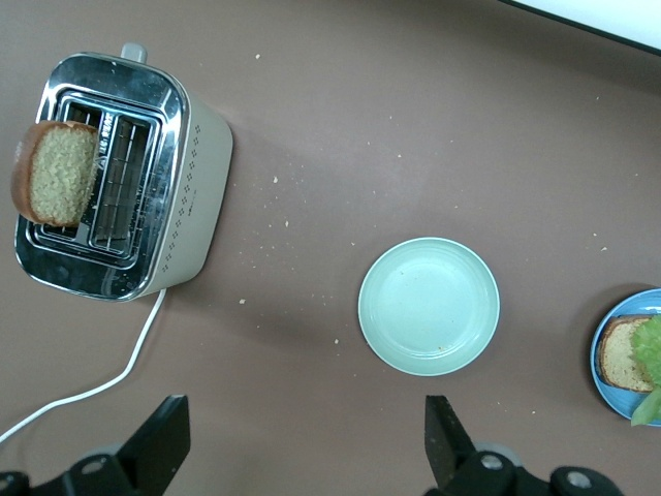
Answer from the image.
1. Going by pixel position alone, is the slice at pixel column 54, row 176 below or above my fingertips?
above
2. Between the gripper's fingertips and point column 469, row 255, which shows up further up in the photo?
point column 469, row 255
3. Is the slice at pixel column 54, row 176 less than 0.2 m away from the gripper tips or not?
no
